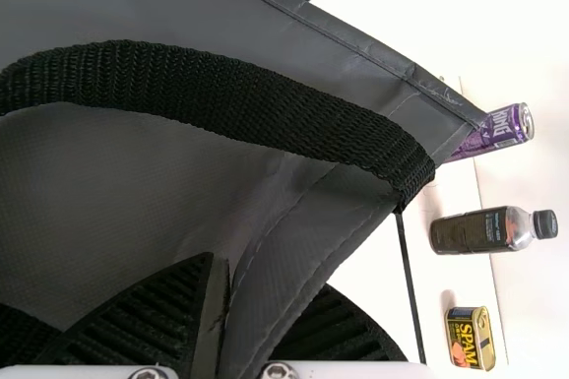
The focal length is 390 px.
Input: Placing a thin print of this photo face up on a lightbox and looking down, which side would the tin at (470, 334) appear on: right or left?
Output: right
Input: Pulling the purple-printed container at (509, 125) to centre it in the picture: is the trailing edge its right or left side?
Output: right
